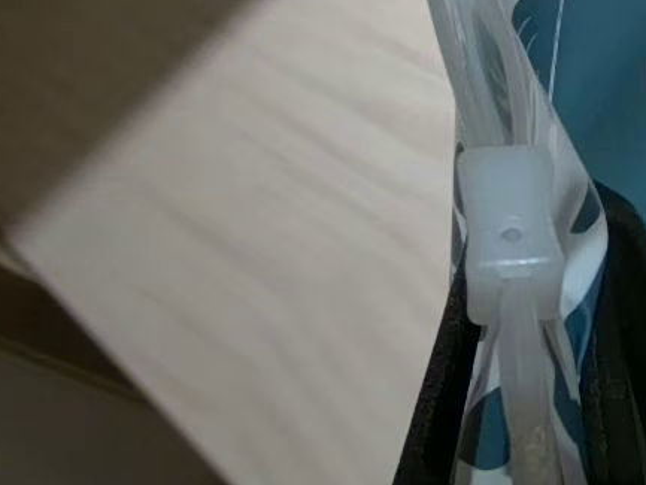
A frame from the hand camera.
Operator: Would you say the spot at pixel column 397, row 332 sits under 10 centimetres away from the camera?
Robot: Nope.
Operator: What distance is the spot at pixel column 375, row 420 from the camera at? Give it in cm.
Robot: Looks like 22.0 centimetres.
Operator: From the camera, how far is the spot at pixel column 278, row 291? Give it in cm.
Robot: 23.7 centimetres from the camera.
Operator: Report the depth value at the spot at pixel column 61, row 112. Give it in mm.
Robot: 271 millimetres.
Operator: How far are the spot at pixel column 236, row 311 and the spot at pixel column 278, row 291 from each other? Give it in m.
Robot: 0.011 metres
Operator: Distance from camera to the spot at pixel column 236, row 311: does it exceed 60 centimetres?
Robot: Nope.
